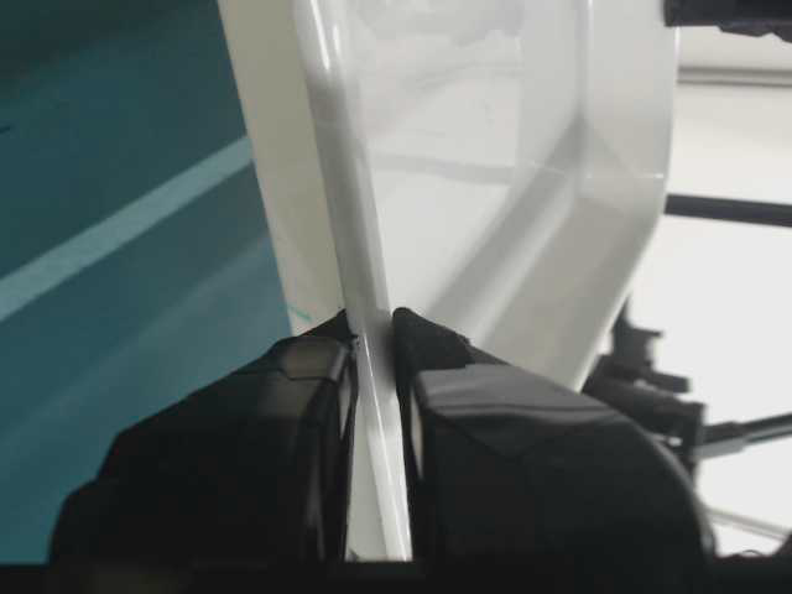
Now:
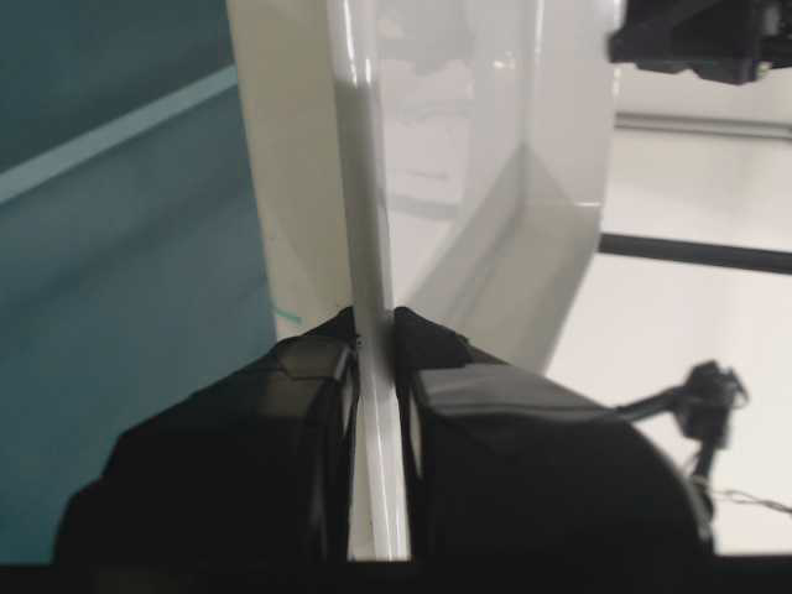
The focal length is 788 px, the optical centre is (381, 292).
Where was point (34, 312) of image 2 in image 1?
[244, 300]
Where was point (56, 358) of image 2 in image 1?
[263, 348]
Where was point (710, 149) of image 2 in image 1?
out of view
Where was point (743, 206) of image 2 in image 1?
out of view
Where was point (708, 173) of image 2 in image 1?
out of view
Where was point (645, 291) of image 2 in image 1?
out of view
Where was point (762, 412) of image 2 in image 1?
out of view
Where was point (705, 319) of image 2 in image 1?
out of view
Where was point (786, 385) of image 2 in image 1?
out of view
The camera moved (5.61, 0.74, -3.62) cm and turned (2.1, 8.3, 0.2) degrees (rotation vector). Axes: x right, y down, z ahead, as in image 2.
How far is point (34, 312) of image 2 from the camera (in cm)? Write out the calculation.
Match in image 1: (244, 300)
Lens distortion: small
With the camera's turn undone = (244, 300) rotated by (-2.1, -8.3, -0.2) degrees = (122, 330)
Shift in x = 122 - 34 = 88 px
Pixels from centre = 122 - 381 = -259 px
Depth = (focal length * move right - pixels from centre * move ahead) / shift = (788 * 5.61 - (-259) * (-3.62)) / 88 = (4420.68 - 937.58) / 88 = 3483.1 / 88 = 39.6 cm
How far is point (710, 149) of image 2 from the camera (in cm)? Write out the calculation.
Match in image 1: out of view, so can't triangulate
Estimated depth: about 127.3 cm
